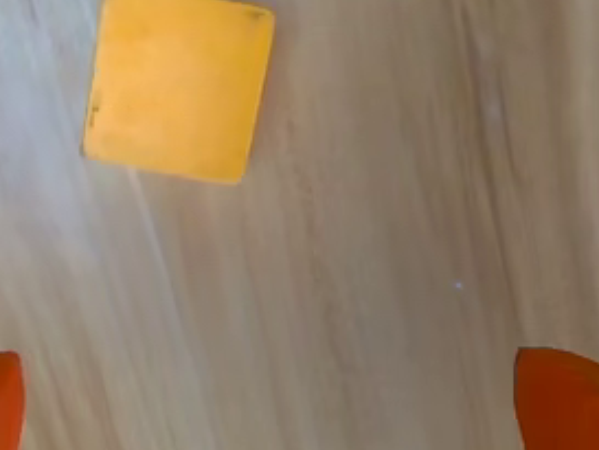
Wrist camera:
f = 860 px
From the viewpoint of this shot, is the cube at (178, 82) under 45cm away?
yep

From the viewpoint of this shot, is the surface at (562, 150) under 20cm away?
nope

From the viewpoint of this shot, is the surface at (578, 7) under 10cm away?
nope

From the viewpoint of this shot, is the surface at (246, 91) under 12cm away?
nope

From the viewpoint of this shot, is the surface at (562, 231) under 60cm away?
yep

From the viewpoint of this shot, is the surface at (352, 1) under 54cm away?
yep

